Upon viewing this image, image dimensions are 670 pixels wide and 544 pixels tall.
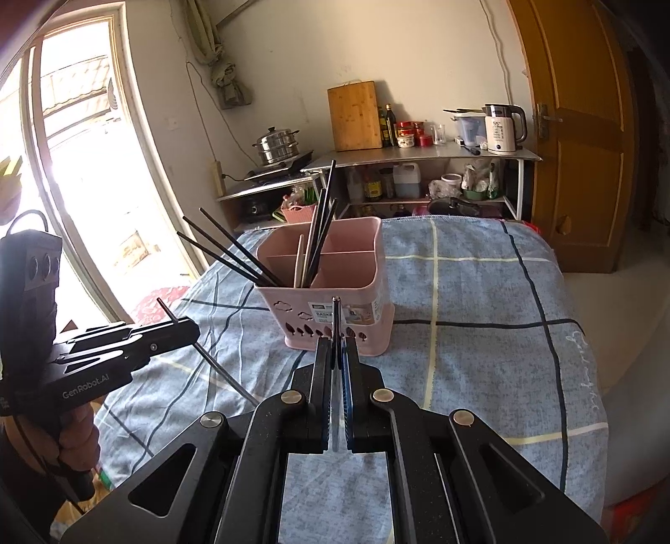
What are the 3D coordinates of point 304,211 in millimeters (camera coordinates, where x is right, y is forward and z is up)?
(-161, 1386, 386)

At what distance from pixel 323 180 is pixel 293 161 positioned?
0.748 ft

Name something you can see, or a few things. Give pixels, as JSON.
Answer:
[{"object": "dark chopstick", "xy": [226, 370]}]

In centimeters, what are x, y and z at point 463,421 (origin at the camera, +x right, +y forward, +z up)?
(3.9, 6.1, -4.2)

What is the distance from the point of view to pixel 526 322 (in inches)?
10.50

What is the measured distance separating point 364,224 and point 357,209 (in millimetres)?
1401

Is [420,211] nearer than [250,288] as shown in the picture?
No

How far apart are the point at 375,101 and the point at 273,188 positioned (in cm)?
79.4

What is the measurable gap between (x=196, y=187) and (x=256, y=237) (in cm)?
100.1

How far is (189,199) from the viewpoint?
51.85 inches

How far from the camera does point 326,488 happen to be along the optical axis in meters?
0.19

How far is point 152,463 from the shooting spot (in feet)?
0.14

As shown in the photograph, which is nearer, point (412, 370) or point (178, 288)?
point (412, 370)

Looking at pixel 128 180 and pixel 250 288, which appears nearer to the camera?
pixel 250 288

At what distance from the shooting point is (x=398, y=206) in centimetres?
156.3

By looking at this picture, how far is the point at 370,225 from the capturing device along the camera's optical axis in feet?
0.99

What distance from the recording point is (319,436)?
0.212 ft

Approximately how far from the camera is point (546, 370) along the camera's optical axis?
20.5 centimetres
